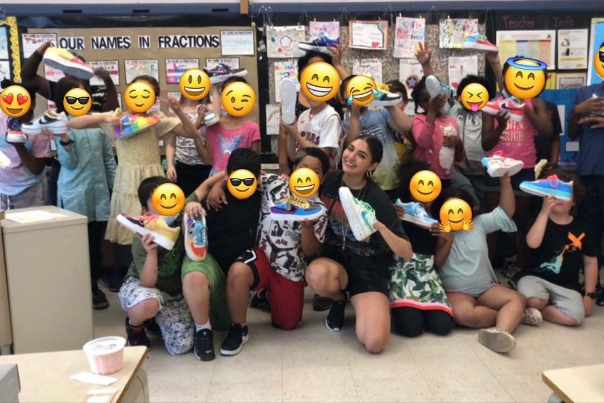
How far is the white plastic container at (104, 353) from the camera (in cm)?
120.7
